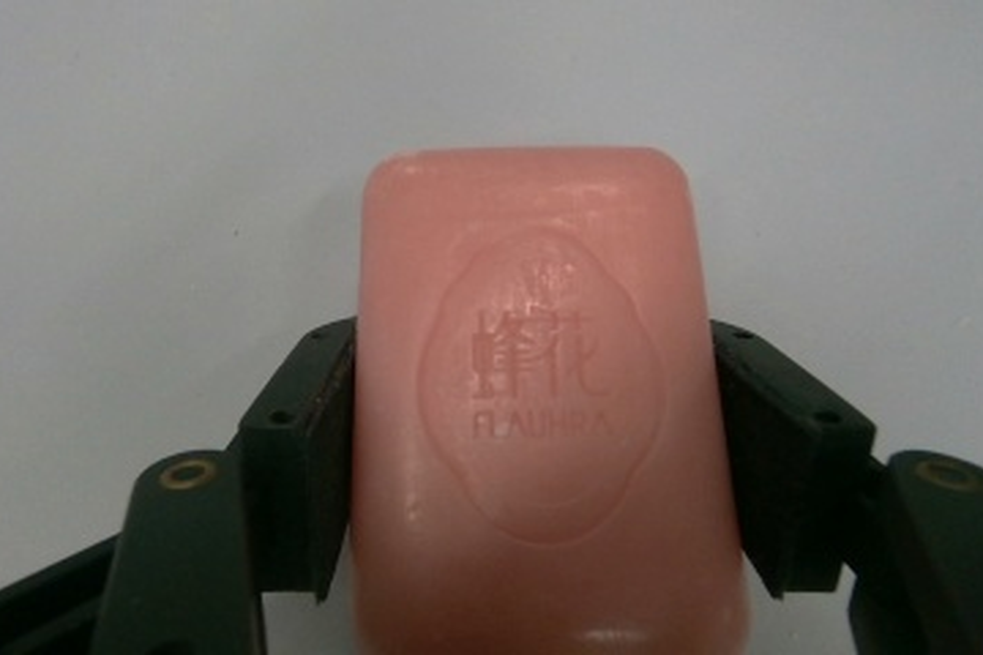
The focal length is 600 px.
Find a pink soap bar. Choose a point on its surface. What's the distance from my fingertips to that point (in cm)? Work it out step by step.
Where the fingertips would meet: pixel (512, 367), depth: about 11.4 cm
Pink soap bar: pixel (547, 536), depth: about 7.4 cm
Ahead = object depth - fingertip depth = 7.4 - 11.4 = -4.0 cm
Right of the fingertips: about 0.1 cm
Down from the fingertips: about 1.9 cm
Total distance = sqrt(ahead^2 + right^2 + down^2) = sqrt((-4.0)^2 + 0.1^2 + 1.9^2) = 4.4 cm
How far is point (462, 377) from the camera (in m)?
0.079
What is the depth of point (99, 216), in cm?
12.1
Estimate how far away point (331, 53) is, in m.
0.132
